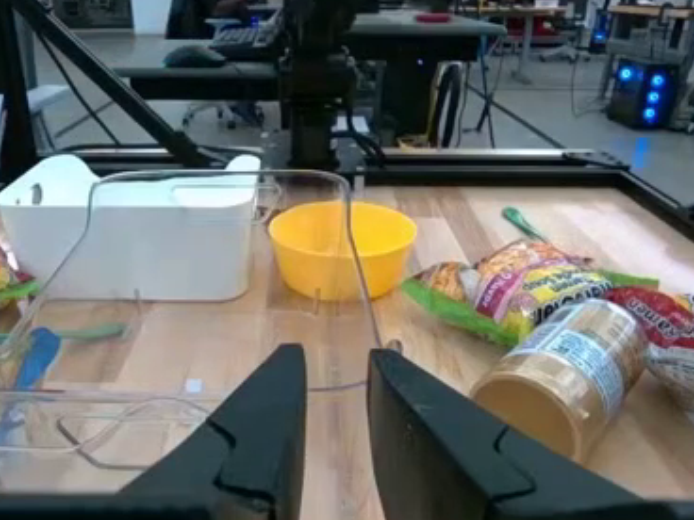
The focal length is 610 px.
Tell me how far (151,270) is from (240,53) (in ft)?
3.036

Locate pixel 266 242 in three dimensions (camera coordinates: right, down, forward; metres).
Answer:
(-0.076, -0.017, 0.566)

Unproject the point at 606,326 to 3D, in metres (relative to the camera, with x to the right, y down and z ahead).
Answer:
(0.142, 0.037, 0.353)

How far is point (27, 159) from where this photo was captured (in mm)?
713

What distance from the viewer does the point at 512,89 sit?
5.711 metres

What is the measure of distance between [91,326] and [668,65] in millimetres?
5254

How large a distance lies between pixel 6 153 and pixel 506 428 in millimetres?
766

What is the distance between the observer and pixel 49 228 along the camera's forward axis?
1.400 feet

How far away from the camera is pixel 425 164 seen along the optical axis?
802 mm

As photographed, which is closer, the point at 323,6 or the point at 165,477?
the point at 165,477

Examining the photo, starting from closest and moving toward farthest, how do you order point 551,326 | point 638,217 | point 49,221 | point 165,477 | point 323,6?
1. point 165,477
2. point 551,326
3. point 49,221
4. point 323,6
5. point 638,217

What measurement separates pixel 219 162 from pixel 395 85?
84.4 cm

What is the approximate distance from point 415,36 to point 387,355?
118.4 cm

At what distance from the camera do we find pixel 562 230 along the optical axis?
63.6 cm

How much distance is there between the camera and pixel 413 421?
0.260ft

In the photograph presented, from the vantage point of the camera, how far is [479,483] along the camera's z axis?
0.205 ft

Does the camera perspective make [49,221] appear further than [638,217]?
No

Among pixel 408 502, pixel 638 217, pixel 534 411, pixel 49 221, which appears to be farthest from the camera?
pixel 638 217

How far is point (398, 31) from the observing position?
1.183m

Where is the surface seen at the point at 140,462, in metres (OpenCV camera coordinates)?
(-0.109, 0.107, 0.311)

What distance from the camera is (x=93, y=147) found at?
0.774 m

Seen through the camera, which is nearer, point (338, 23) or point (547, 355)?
point (547, 355)

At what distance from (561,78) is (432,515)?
20.419 ft
